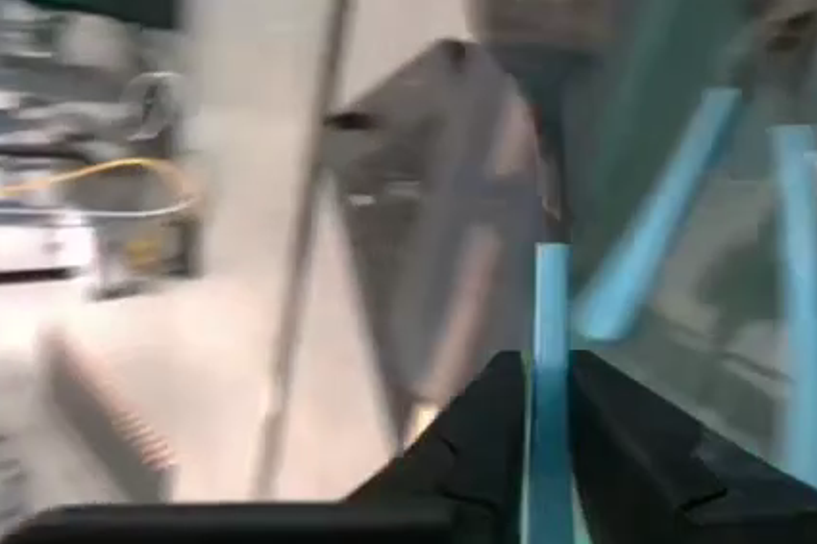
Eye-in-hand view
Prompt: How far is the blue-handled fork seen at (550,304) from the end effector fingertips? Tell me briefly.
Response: From the end effector fingertips to the blue-handled fork seen at (550,304) it is 1.3 centimeters.

